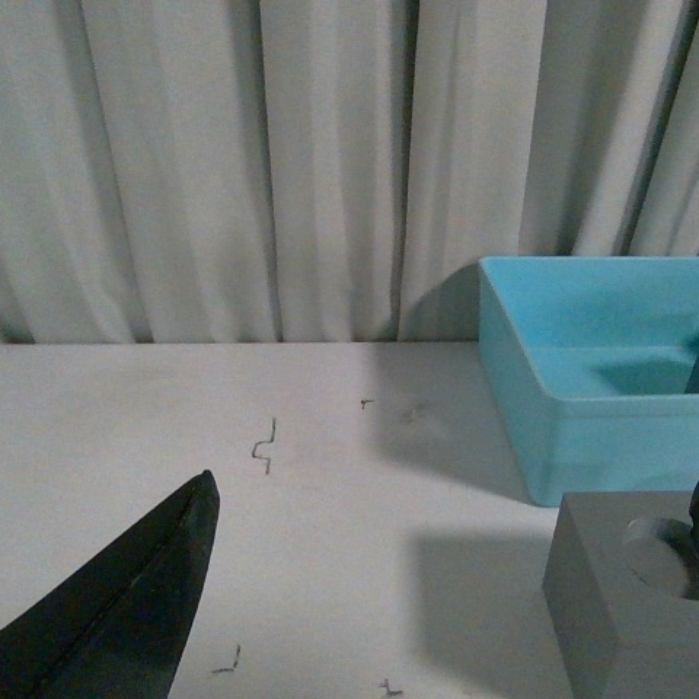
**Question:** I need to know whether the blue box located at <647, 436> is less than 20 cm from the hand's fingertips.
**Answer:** no

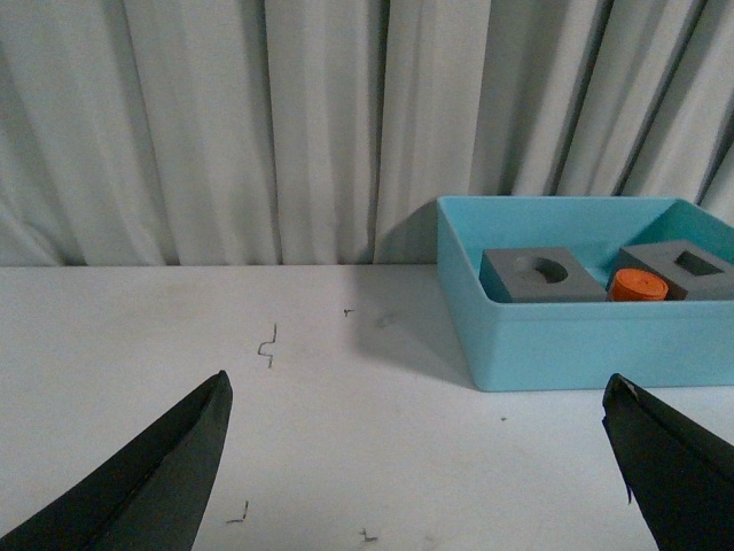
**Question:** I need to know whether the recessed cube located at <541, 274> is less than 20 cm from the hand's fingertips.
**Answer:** no

